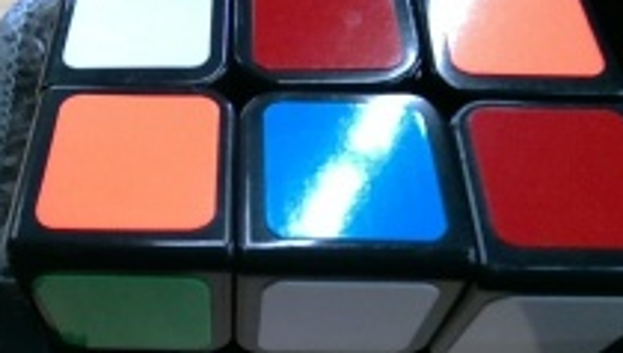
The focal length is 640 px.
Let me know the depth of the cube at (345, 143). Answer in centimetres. I'd estimate 6.9 cm.
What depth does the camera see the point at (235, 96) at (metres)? Somewhere near 0.075 m.
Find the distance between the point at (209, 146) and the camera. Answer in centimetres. Its depth is about 6.7 cm.
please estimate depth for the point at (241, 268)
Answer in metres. That's 0.062 m.
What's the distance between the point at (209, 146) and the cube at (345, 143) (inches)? Roughly 0.6 in in a straight line.
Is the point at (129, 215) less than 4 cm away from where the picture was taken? no
